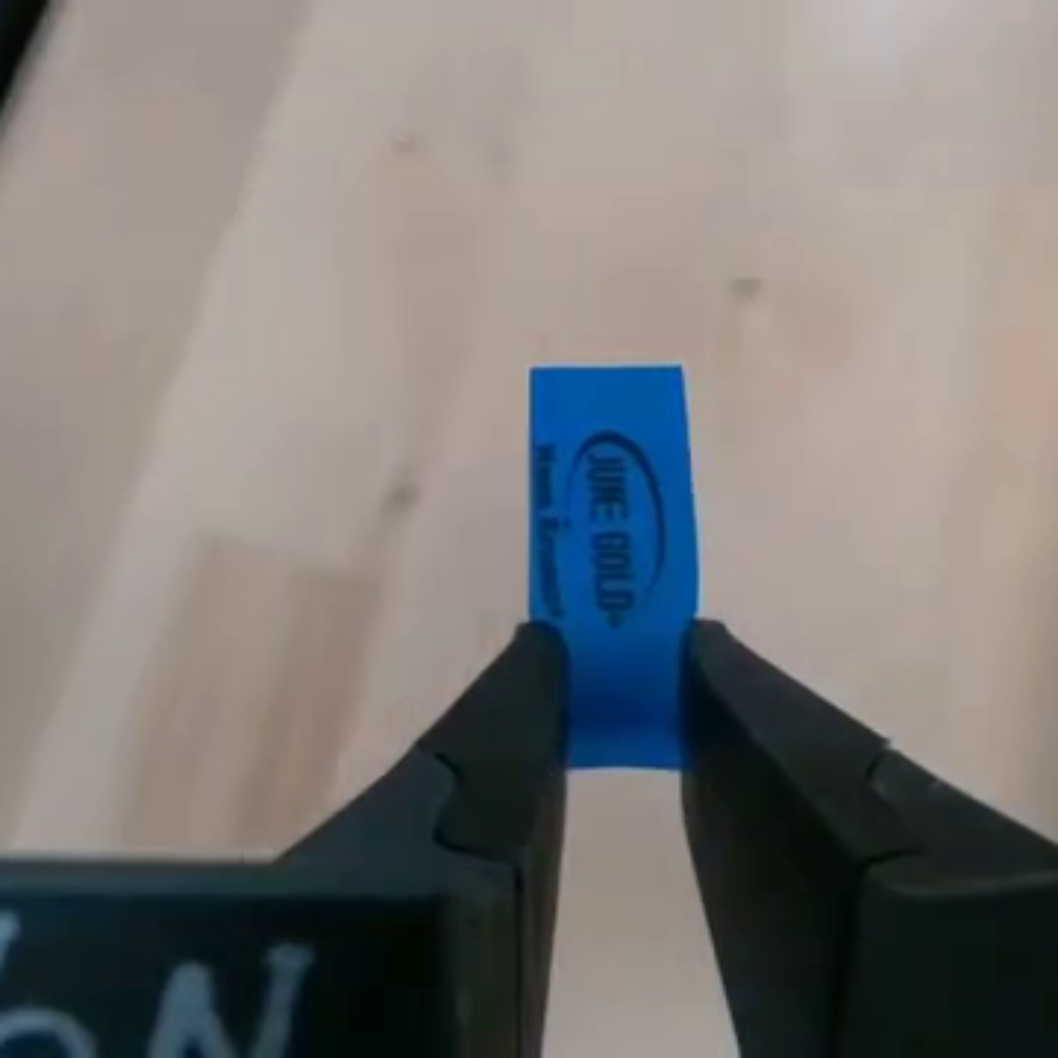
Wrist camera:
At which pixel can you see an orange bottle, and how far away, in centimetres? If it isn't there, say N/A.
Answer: N/A
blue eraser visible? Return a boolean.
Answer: True
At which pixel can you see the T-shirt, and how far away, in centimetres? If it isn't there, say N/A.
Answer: N/A
